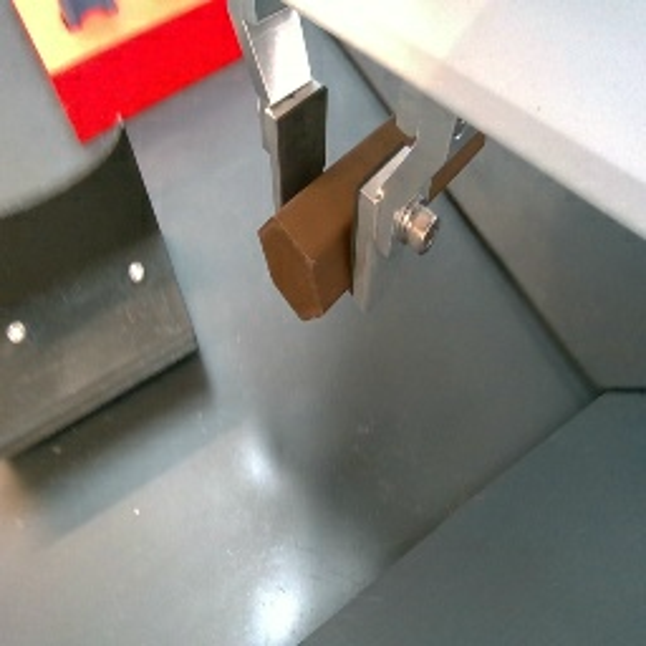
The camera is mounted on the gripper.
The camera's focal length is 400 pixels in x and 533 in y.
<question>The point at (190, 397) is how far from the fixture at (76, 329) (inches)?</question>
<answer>3.3</answer>
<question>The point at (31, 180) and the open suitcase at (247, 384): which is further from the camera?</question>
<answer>No open suitcase in view.</answer>
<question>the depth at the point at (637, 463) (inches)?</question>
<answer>7.3</answer>
